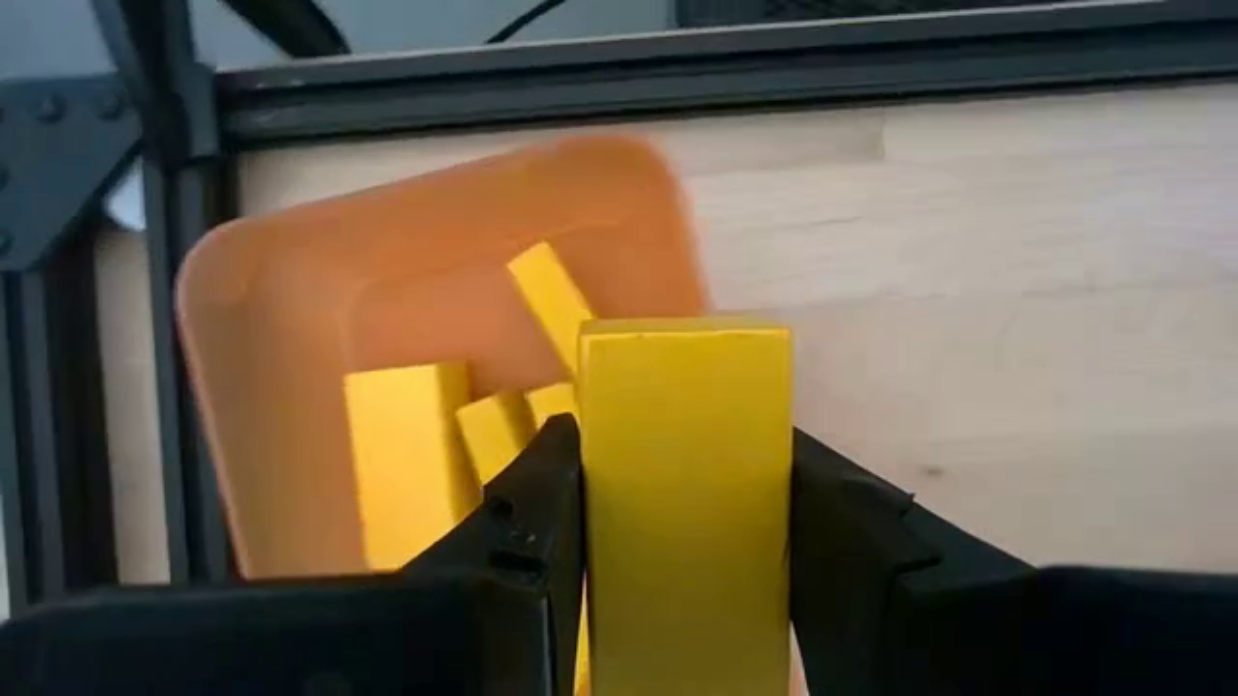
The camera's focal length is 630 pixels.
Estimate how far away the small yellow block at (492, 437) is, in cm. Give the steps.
Real span ~ 1.8 cm
Opposite edges: (466, 447), (530, 424)
Span in the image = sqrt((530 - 466)**2 + (447 - 424)**2) = 68 px
Depth = focal length * real span / span in the image = 630 * 1.8 / 68 = 16.7 cm
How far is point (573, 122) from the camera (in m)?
0.212
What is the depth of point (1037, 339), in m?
0.209
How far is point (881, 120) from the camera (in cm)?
21.1
